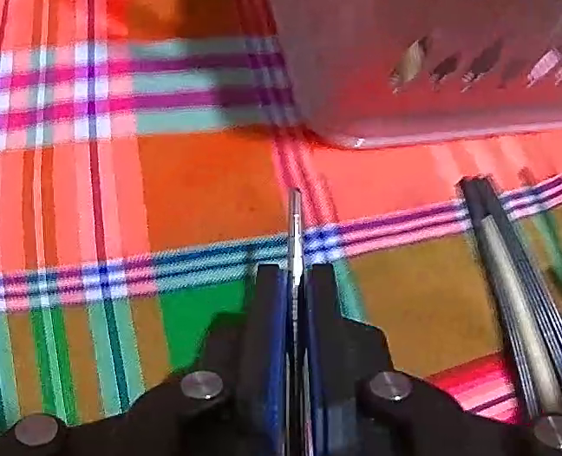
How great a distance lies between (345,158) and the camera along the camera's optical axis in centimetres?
17.7

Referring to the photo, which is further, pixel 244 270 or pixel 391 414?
pixel 244 270

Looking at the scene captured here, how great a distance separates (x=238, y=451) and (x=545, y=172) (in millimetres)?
163

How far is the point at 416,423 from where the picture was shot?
0.075 metres

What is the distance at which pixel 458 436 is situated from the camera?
0.236 ft

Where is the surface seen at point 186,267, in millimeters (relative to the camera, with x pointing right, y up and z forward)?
(-27, -12, 153)

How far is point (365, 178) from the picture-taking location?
0.175 metres

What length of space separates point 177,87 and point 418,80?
0.268 ft

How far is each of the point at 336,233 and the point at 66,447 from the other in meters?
0.109

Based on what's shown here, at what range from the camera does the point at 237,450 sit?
0.251 feet

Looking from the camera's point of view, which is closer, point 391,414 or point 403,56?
point 391,414

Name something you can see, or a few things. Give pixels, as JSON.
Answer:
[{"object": "thin metal chopstick", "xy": [295, 230]}]

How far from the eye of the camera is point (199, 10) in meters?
0.193

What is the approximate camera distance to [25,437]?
0.233ft

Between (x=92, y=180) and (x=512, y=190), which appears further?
(x=512, y=190)

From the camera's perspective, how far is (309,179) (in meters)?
0.171

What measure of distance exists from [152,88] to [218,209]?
0.165 ft

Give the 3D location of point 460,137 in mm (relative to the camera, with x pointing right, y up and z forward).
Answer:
(67, 32, 188)
